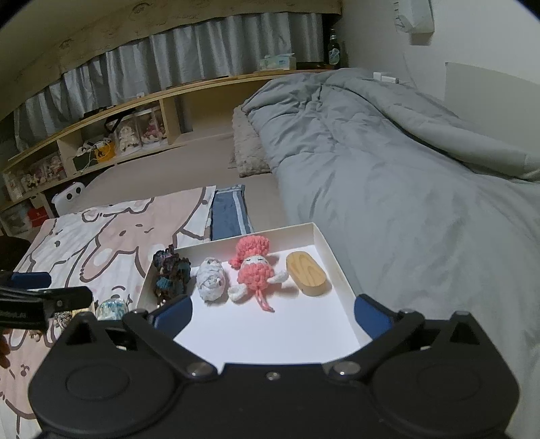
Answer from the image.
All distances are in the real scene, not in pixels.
point-to-point distance point (x=227, y=144)–point (x=448, y=220): 39 inches.
point (x=277, y=320) vs point (x=143, y=143) farther: Point (x=143, y=143).
which nearer point (x=448, y=220) vs point (x=422, y=101): Point (x=448, y=220).
depth of point (x=458, y=321): 3 inches.
point (x=227, y=144) depth from viewpoint: 42 inches.
depth reading for point (x=100, y=87): 43 inches.
